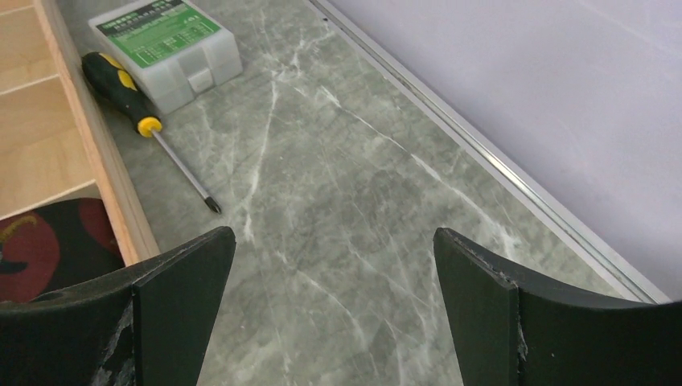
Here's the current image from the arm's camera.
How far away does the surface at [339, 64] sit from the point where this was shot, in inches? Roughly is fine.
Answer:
13
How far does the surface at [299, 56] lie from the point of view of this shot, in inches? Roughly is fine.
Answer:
14
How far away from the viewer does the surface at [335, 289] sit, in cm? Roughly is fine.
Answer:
22
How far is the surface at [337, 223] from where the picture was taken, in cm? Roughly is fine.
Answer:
25
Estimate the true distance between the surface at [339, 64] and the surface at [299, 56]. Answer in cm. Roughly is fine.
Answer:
4
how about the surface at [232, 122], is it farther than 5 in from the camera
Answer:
yes
